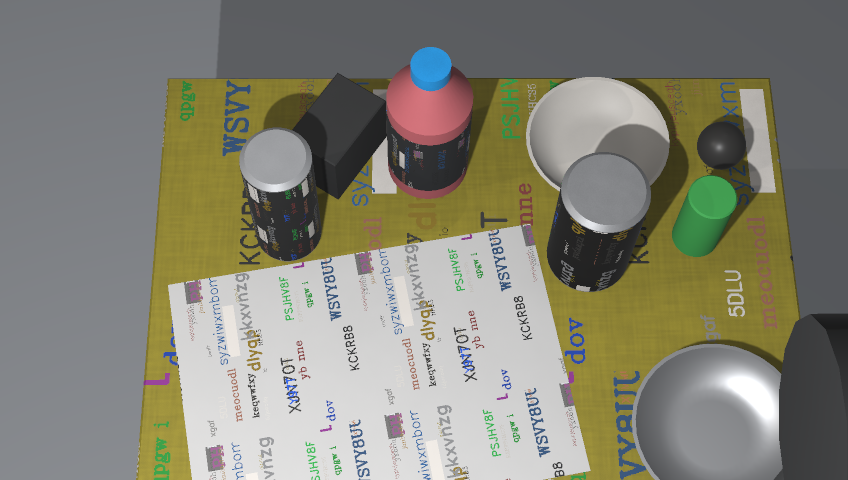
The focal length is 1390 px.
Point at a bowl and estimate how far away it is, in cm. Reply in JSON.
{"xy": [595, 127], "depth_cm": 116.8}
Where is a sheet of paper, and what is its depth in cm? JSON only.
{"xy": [379, 367], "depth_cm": 108.2}
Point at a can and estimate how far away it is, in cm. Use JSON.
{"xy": [597, 220], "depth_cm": 100.2}
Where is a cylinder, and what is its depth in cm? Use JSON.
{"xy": [704, 215], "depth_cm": 105.7}
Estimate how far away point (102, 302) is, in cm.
189.2
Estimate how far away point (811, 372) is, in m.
0.504
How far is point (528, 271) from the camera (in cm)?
111.7
